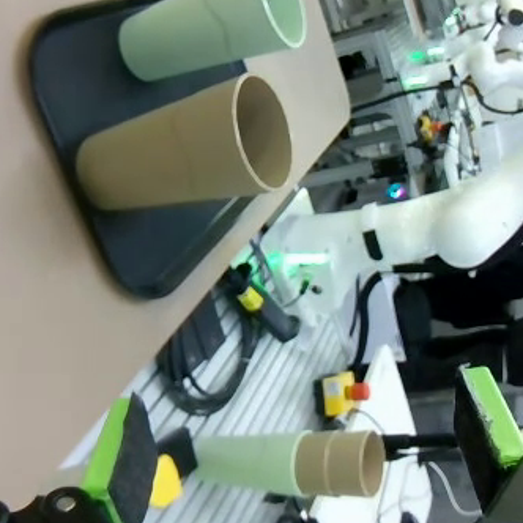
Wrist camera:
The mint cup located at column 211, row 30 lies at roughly 44.3cm from the camera.
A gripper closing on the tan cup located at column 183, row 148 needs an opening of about 7.0cm.
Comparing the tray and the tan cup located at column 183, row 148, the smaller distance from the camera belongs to the tan cup.
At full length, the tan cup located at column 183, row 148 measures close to 16.5cm.
